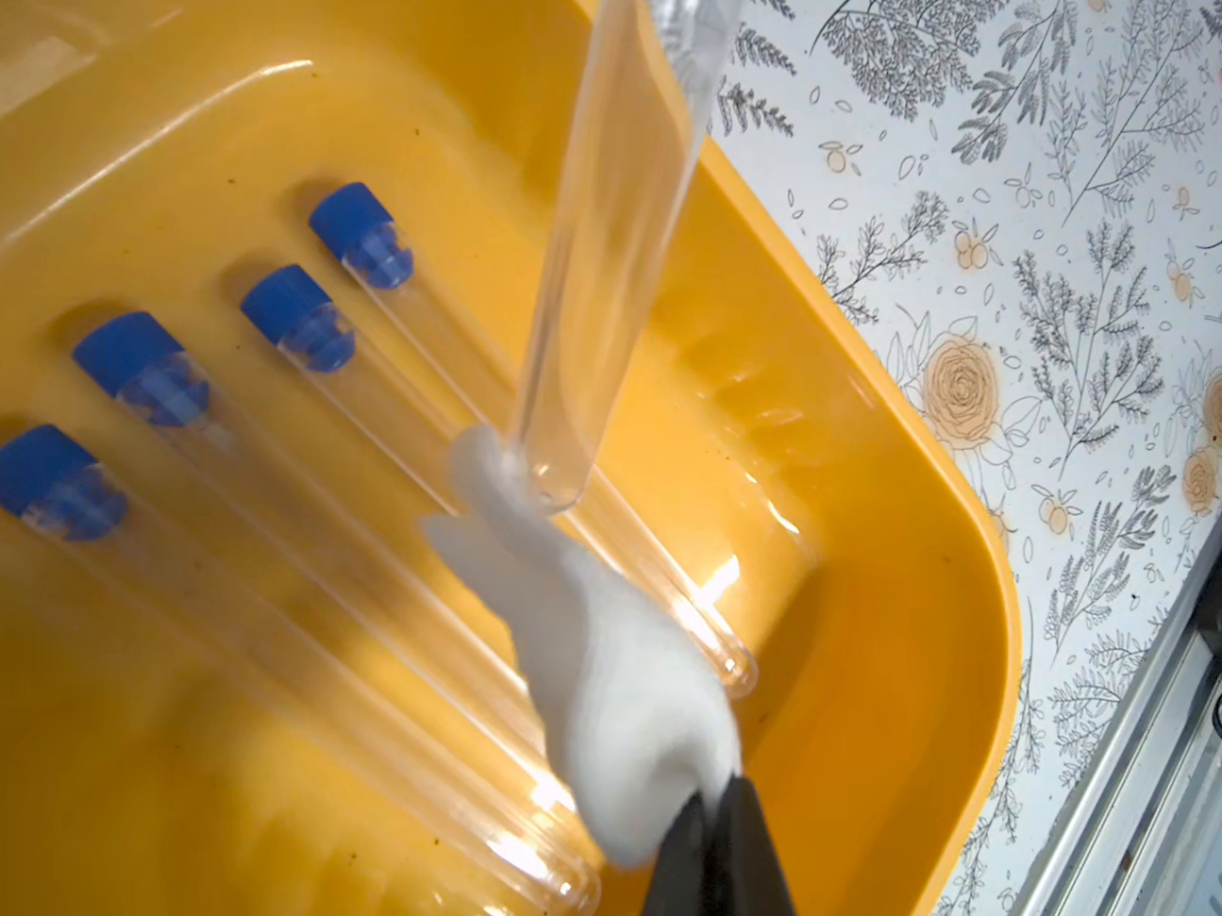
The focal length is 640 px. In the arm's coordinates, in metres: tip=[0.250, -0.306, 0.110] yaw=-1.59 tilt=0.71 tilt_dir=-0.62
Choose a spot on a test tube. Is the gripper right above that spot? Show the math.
Test tube: at (39, 475)
Going straight down, the gripper lands at: (568, 676)
Gap right in the image ≈ -0.104 m
Gap up in the image ≈ 0.049 m
Image right, in the arm's axes = (cos(yaw), sin(yaw)) = (cos(-1.59), sin(-1.59)) = (-0.019, -1.000)
Image up, in the arm's axes = (-sin(yaw), cos(yaw)) = (1.000, -0.019)
Move = gap right × image right + gap up × image up = -0.104 × (-0.019, -1.000) + 0.049 × (1.000, -0.019) = (0.051, 0.103) m
Target = tip + move = (0.250, -0.306) + (0.051, 0.103) = (0.301, -0.203) m
Distance to move = √(0.051² + 0.103²) = 0.115 m
Lined up (within 0.02 m)? 0.115 ≥ 0.02, so no
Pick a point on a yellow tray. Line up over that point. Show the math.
Yellow tray: at (89, 74)
Going straight down, the gripper lands at: (568, 676)
Gap right in the image ≈ -0.098 m
Gap up in the image ≈ 0.119 m
Image right, in the arm's axes = (cos(yaw), sin(yaw)) = (cos(-1.59), sin(-1.59)) = (-0.019, -1.000)
Image up, in the arm's axes = (-sin(yaw), cos(yaw)) = (1.000, -0.019)
Move = gap right × image right + gap up × image up = -0.098 × (-0.019, -1.000) + 0.119 × (1.000, -0.019) = (0.121, 0.096) m
Target = tip + move = (0.250, -0.306) + (0.121, 0.096) = (0.371, -0.210) m
Distance to move = √(0.121² + 0.096²) = 0.154 m
Lined up before moving (within 0.02 m)? 0.154 ≥ 0.02, so no
